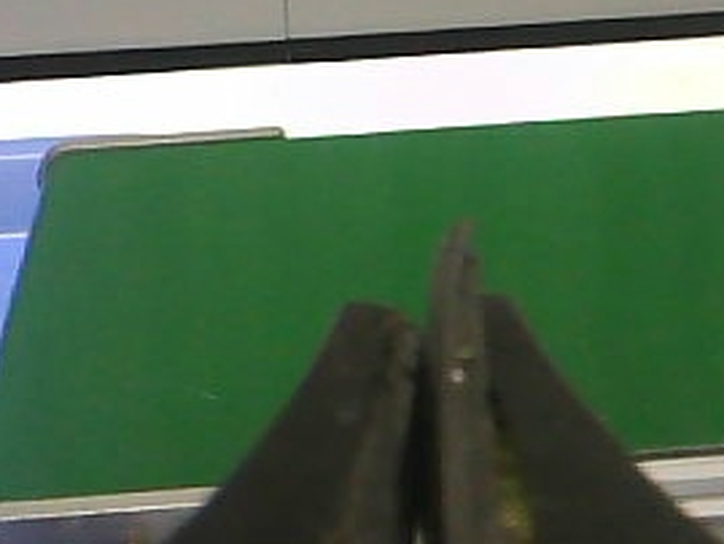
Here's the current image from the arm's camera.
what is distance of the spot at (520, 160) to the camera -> 16.7 inches
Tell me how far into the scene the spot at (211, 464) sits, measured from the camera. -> 13.0 inches
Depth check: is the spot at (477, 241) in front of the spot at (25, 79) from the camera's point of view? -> yes
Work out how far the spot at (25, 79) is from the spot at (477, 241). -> 12.0 inches
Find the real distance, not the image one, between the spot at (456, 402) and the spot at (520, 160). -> 13.1 inches
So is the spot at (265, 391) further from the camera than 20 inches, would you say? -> no
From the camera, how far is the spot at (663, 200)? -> 15.8 inches
